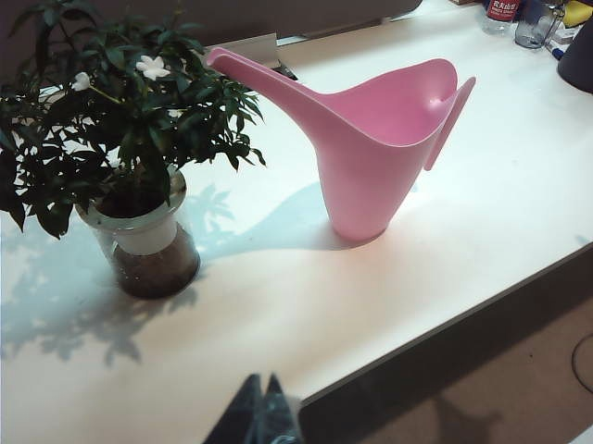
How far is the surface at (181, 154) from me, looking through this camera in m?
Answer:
0.330 meters
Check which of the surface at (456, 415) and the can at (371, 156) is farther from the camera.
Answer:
the surface at (456, 415)
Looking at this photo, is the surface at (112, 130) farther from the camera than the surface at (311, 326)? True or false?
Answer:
false
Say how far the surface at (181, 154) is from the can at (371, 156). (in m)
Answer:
0.198 meters
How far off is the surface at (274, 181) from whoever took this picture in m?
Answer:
0.665 meters
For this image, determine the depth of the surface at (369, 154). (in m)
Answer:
0.434 meters
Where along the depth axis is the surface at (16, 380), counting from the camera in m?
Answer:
0.446 meters
